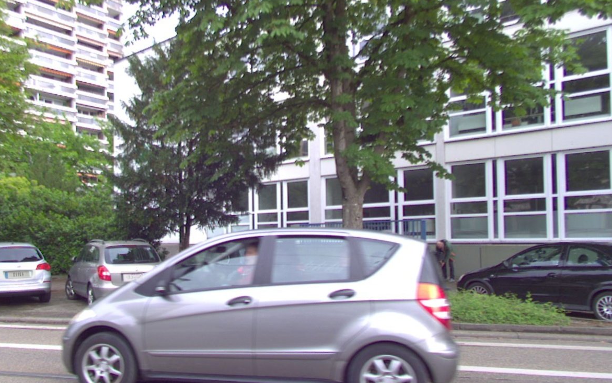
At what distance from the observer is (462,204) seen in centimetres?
2206

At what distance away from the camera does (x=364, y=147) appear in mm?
12025

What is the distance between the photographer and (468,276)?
4336mm

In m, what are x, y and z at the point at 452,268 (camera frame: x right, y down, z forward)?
(1.23, 0.64, 4.66)

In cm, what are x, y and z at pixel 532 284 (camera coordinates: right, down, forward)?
(170, 69, 423)

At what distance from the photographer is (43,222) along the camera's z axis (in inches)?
691

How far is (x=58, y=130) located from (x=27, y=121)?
37.6 m

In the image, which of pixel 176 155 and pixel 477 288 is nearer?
pixel 477 288

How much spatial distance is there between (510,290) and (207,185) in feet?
40.5

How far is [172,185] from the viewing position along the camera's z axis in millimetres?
15662

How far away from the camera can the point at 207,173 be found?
1561cm

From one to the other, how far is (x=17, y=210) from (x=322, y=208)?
12912mm

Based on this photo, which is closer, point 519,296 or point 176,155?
point 519,296

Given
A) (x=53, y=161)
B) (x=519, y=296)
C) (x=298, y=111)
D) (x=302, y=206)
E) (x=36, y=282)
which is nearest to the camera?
(x=519, y=296)

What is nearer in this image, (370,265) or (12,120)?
(370,265)

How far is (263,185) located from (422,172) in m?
9.11

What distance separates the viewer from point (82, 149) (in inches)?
1971

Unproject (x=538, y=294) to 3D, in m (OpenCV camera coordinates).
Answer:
(1.74, 0.77, 4.23)

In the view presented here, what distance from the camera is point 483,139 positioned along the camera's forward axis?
65.5 ft

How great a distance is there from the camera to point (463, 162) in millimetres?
20332

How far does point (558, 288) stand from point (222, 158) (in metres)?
10.9

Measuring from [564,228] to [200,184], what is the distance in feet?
39.1

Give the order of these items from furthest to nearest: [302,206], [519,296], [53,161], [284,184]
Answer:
[53,161] > [302,206] > [284,184] > [519,296]
